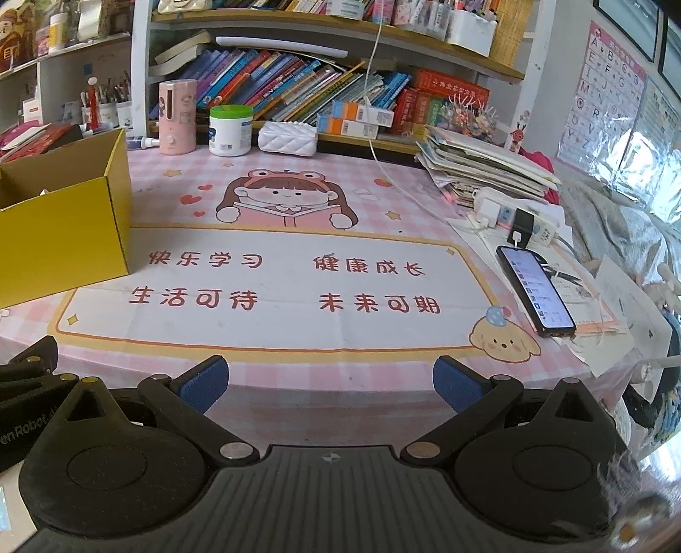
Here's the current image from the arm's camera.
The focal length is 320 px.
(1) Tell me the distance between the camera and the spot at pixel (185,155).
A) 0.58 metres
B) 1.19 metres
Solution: A
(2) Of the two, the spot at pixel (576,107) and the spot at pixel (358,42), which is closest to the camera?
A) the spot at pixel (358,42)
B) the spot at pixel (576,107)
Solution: A
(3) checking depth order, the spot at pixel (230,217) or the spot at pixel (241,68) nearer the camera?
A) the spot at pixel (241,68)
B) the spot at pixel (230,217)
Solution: B
